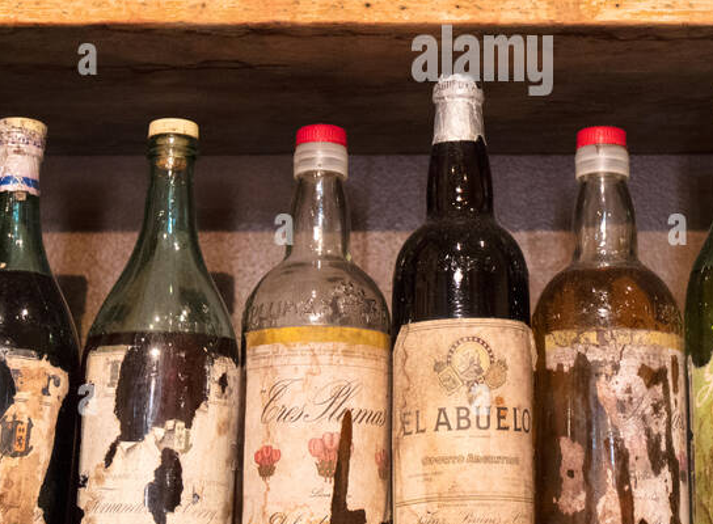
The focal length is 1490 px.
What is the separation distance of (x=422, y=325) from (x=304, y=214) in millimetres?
148

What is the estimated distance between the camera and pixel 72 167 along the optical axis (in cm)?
135

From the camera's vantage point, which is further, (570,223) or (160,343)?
(570,223)

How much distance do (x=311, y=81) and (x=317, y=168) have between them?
3.1 inches

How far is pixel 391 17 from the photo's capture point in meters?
1.02

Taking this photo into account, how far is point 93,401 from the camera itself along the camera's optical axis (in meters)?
1.05

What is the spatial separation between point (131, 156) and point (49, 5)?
1.07 feet

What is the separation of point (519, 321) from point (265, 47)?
0.27 m

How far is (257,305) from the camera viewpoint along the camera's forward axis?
3.57 feet

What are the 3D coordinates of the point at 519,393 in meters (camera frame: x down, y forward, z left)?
(0.09, 1.01, -0.11)

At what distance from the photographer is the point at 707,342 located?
1.07 metres

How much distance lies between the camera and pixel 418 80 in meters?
1.13

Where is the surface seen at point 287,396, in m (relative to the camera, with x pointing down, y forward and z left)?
(0.09, 1.02, 0.05)

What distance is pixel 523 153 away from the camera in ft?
4.36

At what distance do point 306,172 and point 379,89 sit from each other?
0.32 feet

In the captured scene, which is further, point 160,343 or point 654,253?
point 654,253

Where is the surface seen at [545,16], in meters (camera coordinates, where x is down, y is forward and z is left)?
(-0.17, 1.02, -0.13)

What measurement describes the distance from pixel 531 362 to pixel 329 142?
0.76ft

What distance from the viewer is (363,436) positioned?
102 cm

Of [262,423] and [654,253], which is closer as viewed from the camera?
[262,423]

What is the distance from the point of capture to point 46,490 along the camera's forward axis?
3.43 ft
